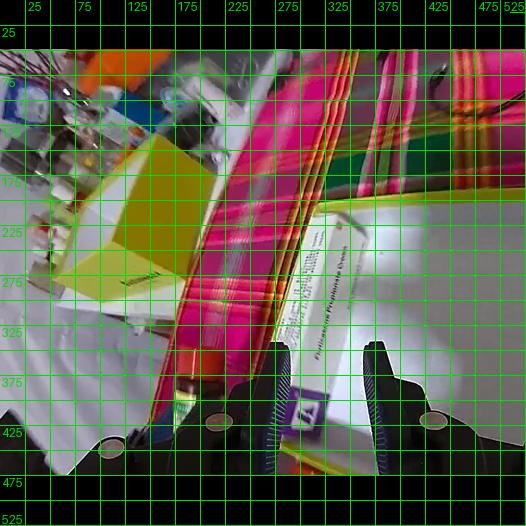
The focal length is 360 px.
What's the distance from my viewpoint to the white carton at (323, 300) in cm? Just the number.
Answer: 20.4
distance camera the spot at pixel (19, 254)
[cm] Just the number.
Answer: 83.3
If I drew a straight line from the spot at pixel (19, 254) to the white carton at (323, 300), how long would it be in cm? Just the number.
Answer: 95.1
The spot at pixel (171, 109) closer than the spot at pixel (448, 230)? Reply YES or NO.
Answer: NO
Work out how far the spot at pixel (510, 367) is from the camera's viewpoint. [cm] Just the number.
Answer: 13.9
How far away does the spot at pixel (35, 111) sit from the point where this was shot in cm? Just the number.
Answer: 80.7
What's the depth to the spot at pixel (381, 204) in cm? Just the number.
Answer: 20.4
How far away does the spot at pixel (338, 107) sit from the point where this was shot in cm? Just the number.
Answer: 33.3
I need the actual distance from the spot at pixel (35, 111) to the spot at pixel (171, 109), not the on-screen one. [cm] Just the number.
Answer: 58.6
